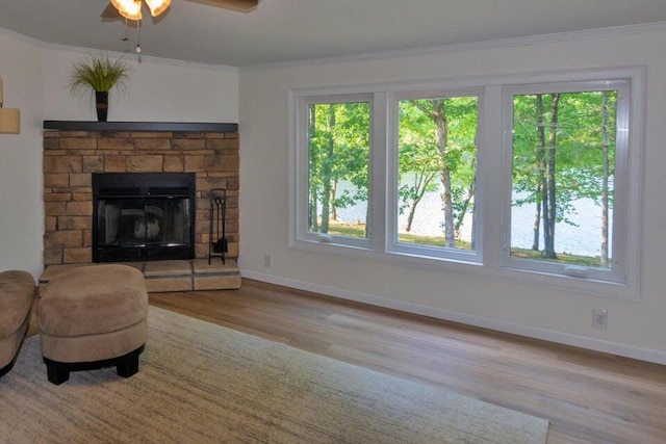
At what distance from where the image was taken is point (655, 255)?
10.6 feet

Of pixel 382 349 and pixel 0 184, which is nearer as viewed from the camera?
pixel 382 349

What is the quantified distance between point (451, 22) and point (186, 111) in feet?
9.57

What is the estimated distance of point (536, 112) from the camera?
367cm

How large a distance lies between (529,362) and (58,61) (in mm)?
4712

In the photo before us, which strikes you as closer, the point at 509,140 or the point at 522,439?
the point at 522,439

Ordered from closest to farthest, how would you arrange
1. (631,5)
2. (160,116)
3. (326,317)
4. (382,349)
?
(631,5) < (382,349) < (326,317) < (160,116)

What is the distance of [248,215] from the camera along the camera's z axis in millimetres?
5273

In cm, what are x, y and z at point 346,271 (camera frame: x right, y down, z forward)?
(12, 47, 465)

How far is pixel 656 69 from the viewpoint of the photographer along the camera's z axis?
10.4ft

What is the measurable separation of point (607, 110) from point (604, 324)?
4.85 ft

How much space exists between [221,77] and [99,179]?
5.22ft

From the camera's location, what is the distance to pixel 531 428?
2.41 m

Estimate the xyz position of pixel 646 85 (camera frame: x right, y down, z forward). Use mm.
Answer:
(2025, -880, 3203)

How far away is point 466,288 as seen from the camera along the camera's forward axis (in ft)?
13.1

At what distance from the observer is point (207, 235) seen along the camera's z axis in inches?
206

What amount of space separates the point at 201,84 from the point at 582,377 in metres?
4.26

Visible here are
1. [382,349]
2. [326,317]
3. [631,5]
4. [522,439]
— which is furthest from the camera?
[326,317]

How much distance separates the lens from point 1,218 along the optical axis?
13.8 feet

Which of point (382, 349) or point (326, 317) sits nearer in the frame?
point (382, 349)

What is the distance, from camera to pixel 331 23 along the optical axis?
3424 millimetres

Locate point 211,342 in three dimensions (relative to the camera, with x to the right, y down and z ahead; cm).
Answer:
(-84, 84, 344)

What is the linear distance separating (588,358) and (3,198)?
475cm
